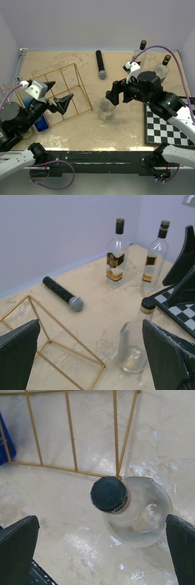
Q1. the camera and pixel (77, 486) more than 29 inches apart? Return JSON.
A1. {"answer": false}

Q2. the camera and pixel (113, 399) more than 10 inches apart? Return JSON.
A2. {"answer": true}

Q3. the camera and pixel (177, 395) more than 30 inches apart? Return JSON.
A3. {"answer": false}

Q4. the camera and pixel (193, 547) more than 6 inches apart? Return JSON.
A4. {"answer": false}

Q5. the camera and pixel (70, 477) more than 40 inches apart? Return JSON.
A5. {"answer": false}

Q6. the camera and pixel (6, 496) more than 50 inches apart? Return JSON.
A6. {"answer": false}

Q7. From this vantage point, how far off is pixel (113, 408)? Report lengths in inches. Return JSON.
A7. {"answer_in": 18.3}

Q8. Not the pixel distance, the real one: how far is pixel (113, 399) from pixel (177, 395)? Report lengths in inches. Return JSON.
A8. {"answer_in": 4.9}

